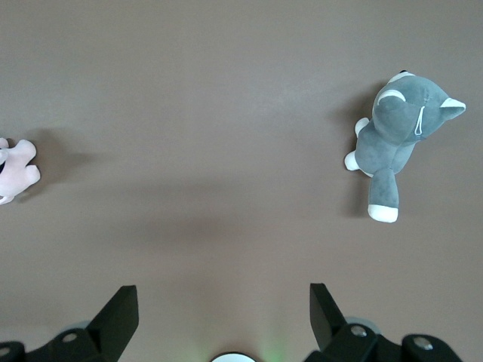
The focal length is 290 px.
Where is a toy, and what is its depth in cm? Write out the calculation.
Pixel: (17, 176)
Endpoints: (20, 140), (20, 192)
Span in pixels = 192 − 140 = 52 px
Real span ≈ 10.9 cm
Distance from the camera = focal length × real span ÷ span in pixels = 290 × 10.9 ÷ 52 = 60.8 cm
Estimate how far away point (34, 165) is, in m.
0.632
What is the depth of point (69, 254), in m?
0.670
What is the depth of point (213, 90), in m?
0.605
